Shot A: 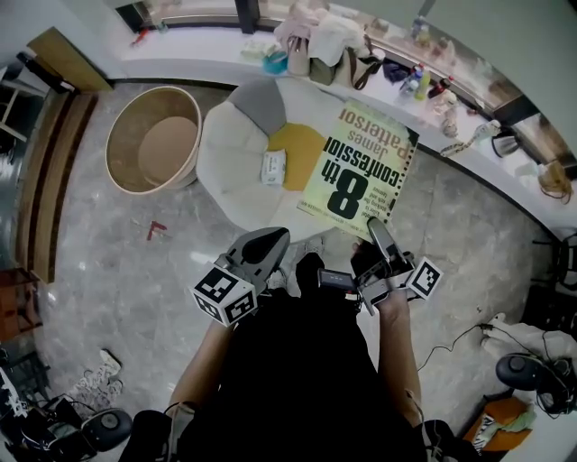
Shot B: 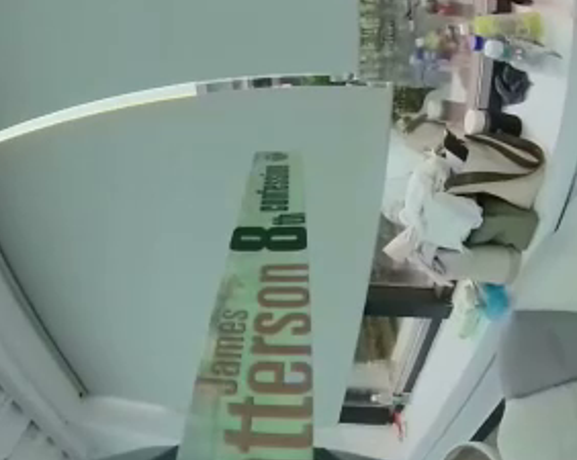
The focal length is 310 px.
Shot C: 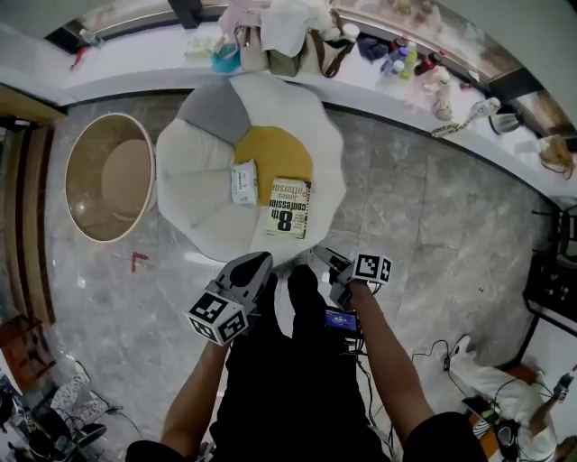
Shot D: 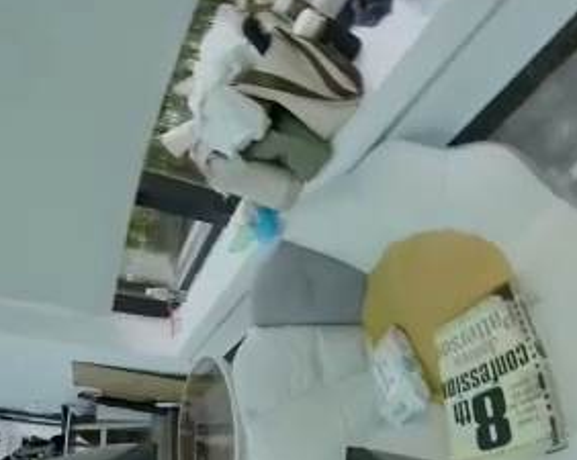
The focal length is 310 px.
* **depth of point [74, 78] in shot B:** 35.7 inches
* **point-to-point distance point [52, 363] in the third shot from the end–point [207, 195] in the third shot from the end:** 65.5 inches
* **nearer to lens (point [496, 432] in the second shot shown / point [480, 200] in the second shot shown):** point [480, 200] in the second shot shown
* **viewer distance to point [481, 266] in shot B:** 32.9 inches
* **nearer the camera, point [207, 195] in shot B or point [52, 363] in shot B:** point [207, 195] in shot B
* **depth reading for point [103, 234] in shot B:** 45.7 inches
